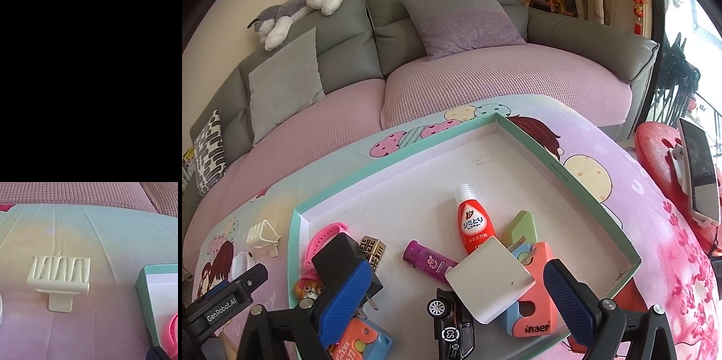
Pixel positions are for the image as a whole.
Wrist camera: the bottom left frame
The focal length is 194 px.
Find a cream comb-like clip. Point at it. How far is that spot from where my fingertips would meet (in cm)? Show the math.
Where the fingertips would meet: at (64, 344), depth ~ 13.1 cm
Cream comb-like clip: at (59, 275), depth ~ 15.3 cm
Forward = object depth - fingertip depth = 15.3 - 13.1 = 2.2 cm
Right of the fingertips ~ -0.4 cm
Down from the fingertips ~ -4.9 cm
Straight-line distance = sqrt(forward**2 + right**2 + down**2) = sqrt(2.2**2 + (-0.4)**2 + (-4.9)**2) = 5.4 cm
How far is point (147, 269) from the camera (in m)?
0.174
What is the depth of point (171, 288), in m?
0.190
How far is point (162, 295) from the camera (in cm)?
18.7
